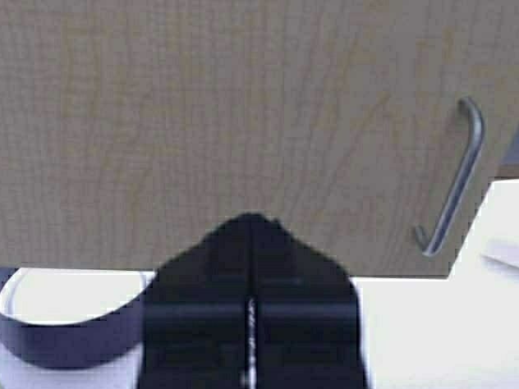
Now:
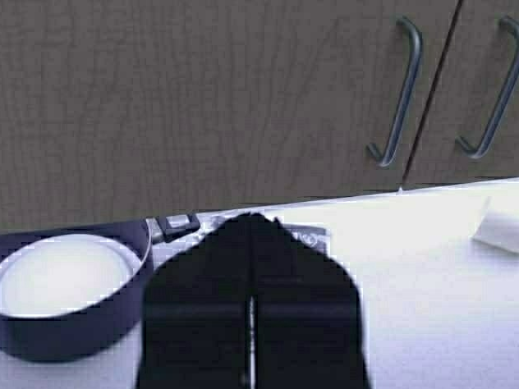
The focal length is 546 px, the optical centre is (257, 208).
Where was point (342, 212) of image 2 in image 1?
hidden
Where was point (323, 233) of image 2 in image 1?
hidden
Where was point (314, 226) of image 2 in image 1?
hidden
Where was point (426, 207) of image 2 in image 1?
hidden
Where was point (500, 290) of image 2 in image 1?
[507, 304]
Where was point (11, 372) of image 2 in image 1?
[25, 378]
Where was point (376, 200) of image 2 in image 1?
hidden
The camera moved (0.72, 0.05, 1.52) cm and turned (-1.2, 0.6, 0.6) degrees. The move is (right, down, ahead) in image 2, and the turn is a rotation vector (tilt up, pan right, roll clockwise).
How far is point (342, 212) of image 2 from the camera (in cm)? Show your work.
Match in image 1: hidden, so can't triangulate
Depth ≈ 90.7 cm
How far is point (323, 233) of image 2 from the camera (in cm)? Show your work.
Match in image 1: hidden, so can't triangulate
Depth ≈ 86.0 cm
